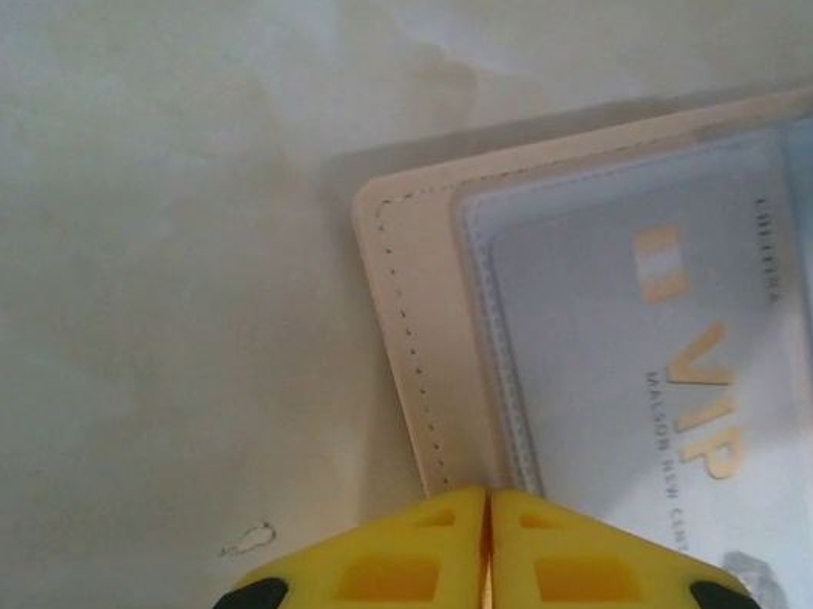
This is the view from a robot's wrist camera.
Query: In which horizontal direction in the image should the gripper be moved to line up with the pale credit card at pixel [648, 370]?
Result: Right
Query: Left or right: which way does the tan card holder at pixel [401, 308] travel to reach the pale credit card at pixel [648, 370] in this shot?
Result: Right
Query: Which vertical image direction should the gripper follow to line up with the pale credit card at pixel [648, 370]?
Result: Up
